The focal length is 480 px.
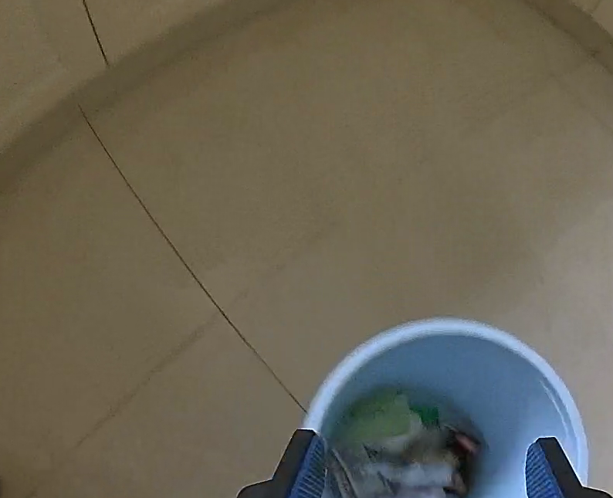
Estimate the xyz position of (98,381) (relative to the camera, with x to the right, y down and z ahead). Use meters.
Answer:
(-0.271, 0.153, 0.558)

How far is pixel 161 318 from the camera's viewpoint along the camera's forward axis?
58.3cm

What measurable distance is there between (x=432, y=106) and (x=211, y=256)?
383 mm

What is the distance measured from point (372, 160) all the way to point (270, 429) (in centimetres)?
36.9

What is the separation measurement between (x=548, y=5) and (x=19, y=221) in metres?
0.996

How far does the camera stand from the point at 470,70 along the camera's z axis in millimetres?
718

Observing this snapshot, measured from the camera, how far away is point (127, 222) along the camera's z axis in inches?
24.93

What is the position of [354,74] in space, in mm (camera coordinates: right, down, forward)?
(63, -269, 711)

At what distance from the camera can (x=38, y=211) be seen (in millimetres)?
647

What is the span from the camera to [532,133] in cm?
67.2

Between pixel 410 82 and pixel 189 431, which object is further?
pixel 410 82

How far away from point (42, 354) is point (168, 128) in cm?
35.4

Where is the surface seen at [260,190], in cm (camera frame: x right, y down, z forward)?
(-6.2, -7.7, 63.5)

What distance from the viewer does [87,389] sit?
1.819ft

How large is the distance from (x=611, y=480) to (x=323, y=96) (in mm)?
668

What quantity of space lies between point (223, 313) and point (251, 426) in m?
0.137

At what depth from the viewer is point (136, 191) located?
64.2cm

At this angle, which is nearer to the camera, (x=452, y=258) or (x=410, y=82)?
(x=452, y=258)

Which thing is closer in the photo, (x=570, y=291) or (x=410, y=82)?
(x=570, y=291)

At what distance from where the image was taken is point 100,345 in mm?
575

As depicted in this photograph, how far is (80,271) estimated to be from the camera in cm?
61.3
